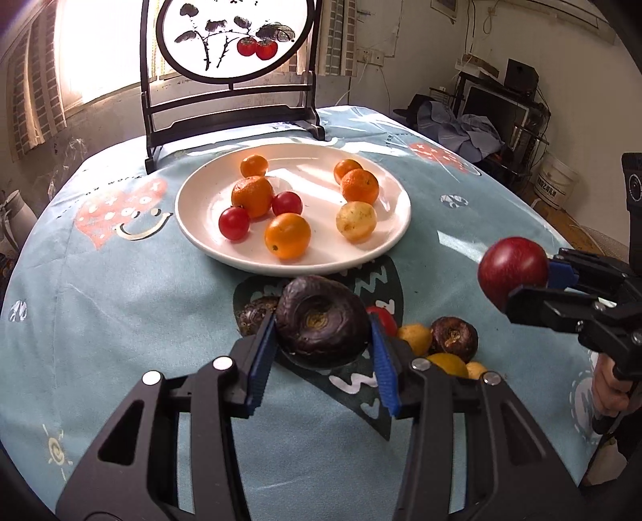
Flicking between left and right images of a stereo camera here, which would appear to jump more: the dark brown wrinkled fruit at (322, 319) or the partly hidden red tomato at (235, 219)?
the dark brown wrinkled fruit
If the camera were focused on the partly hidden red tomato at (235, 219), would switching to the dark brown wrinkled fruit at (322, 319) mean focusing nearer?
yes
If a horizontal line swept up the image from its bottom edge, which would it touch first, the partly hidden red tomato at (235, 219) or the dark brown wrinkled fruit at (322, 319)?
the dark brown wrinkled fruit
